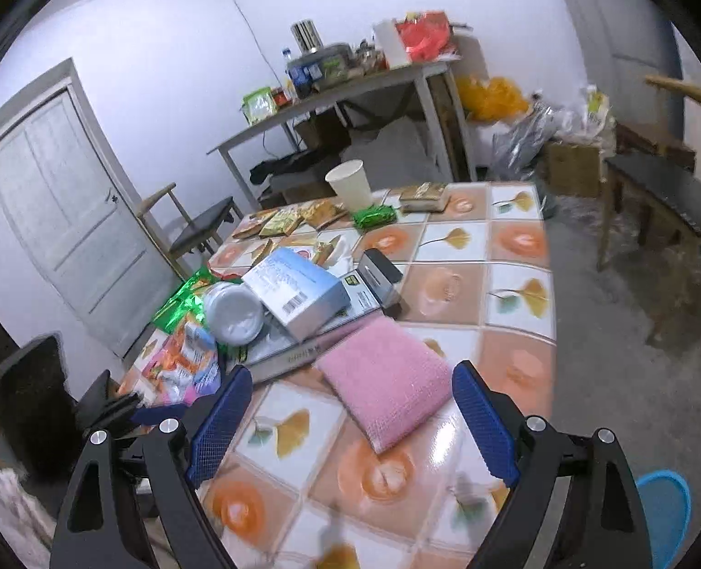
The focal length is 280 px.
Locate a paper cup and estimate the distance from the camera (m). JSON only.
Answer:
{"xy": [350, 184], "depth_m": 0.475}

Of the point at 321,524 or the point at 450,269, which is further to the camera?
the point at 450,269

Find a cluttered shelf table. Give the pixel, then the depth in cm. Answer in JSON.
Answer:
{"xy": [334, 95], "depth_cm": 82.1}

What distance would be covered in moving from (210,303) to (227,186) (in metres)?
1.94

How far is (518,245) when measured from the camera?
0.30 m

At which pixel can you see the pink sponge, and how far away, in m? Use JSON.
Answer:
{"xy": [385, 384], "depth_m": 0.204}

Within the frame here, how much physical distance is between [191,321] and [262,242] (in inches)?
11.53

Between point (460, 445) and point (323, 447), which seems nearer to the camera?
point (460, 445)

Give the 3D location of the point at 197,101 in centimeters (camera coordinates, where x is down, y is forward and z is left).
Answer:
(-138.6, 154.4, 113.8)

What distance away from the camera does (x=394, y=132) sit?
1.35 m

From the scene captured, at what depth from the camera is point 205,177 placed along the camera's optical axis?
172.3 cm

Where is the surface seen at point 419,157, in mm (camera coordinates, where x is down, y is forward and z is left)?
(-691, 1387, -373)

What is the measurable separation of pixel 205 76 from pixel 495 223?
2366mm

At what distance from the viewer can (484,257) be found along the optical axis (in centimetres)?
31.1

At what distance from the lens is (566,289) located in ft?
2.39

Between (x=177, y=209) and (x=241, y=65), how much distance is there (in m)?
1.44

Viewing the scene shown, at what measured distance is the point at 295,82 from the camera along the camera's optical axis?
0.87 m

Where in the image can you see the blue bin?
(663, 516)

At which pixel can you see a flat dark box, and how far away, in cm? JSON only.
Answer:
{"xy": [376, 284], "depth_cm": 29.8}

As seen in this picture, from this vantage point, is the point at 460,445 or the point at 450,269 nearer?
the point at 460,445

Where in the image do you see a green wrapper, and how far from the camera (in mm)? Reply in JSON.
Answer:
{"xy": [376, 216], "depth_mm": 442}

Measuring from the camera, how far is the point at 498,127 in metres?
1.26

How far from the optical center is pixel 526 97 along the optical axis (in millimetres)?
1261
